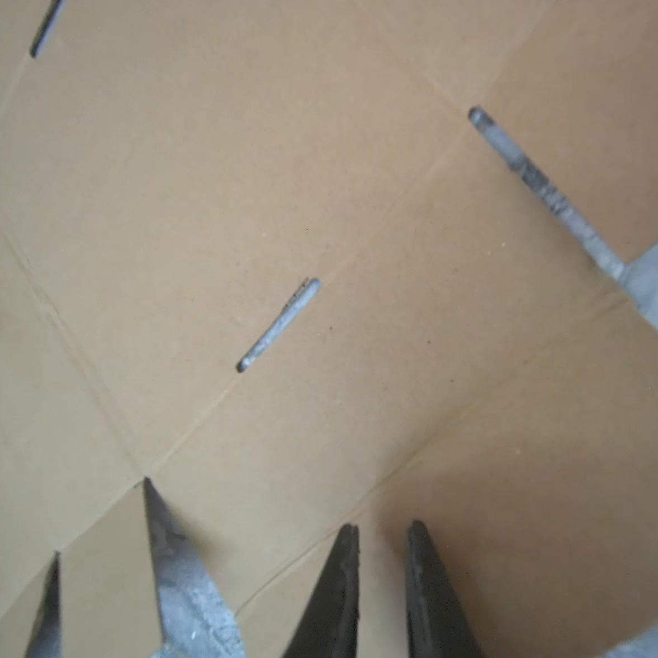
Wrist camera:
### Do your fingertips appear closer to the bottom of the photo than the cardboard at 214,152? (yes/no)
Yes.

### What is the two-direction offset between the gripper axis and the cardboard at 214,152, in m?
Go 0.051 m left and 0.081 m up.

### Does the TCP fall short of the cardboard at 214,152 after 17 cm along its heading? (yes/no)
no

